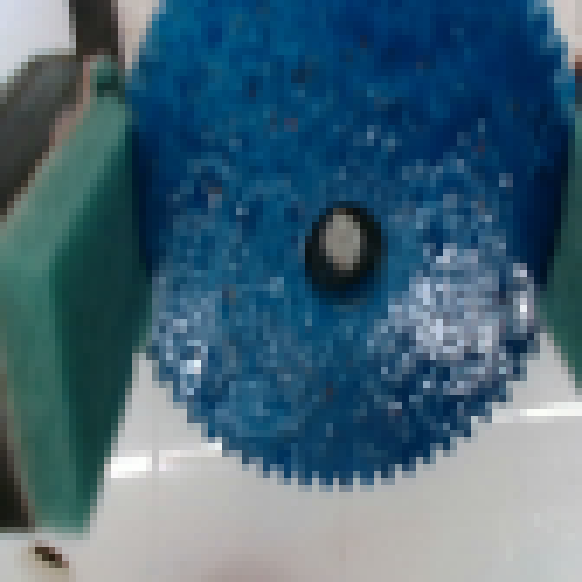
Measured from the camera, the surface at (155, 453) is 0.335 metres away.
In the real scene, the surface at (557, 426) and the surface at (169, 481) are separated by 0.266 metres, point to point.
The estimated distance from the surface at (433, 502) to the surface at (155, 453) is 0.191 metres.
The photo places the surface at (433, 502) at a depth of 0.337 metres.
The z-distance from the camera to the surface at (557, 426) is 0.323 metres.
The range from the camera to the surface at (148, 433) is 0.328 metres.
